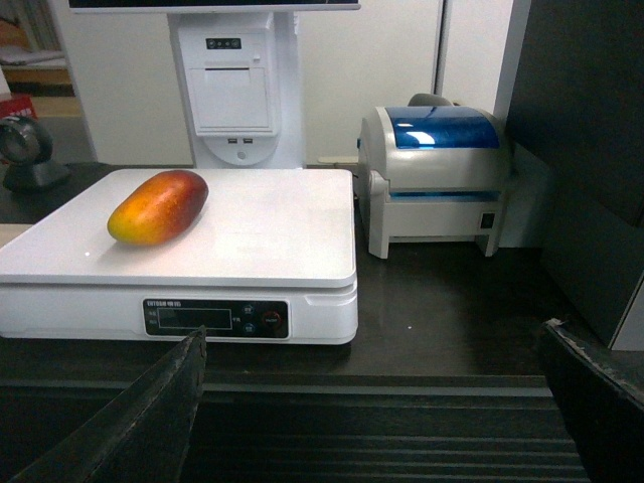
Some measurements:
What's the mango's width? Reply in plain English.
Somewhere near 6 cm.

